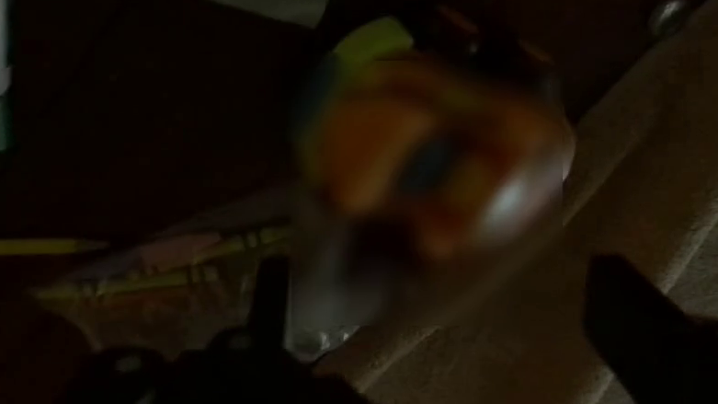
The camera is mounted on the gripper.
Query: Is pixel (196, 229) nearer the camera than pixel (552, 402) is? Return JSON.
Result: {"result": true}
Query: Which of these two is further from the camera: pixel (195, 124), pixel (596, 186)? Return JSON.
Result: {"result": "pixel (596, 186)"}
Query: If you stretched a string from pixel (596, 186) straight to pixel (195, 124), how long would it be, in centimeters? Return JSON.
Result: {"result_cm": 20.6}
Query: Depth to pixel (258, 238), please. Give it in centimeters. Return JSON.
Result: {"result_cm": 32.8}
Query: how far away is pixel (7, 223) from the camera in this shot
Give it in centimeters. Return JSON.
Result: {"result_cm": 28.7}
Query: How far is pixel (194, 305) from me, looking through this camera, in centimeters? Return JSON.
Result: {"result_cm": 33.6}
